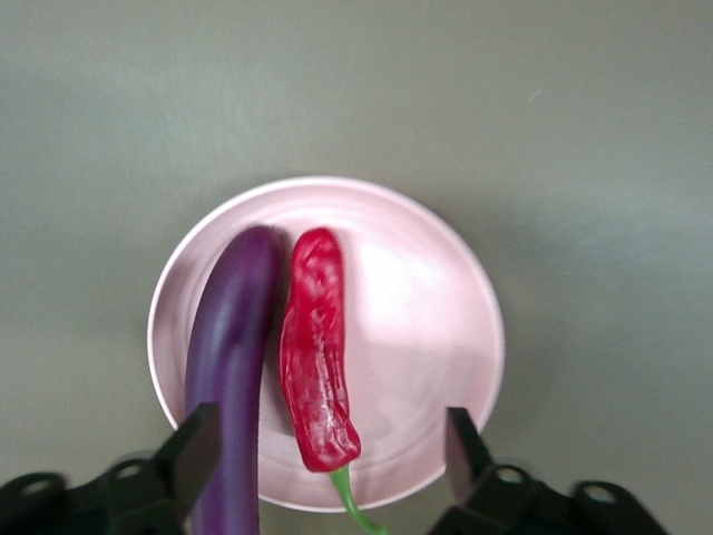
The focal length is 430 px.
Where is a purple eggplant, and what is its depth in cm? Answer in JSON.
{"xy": [236, 307], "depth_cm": 21.4}
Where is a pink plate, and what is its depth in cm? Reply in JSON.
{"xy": [425, 323], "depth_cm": 25.8}
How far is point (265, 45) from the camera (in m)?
0.233
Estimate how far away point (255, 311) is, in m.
0.218
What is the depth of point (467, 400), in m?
0.253
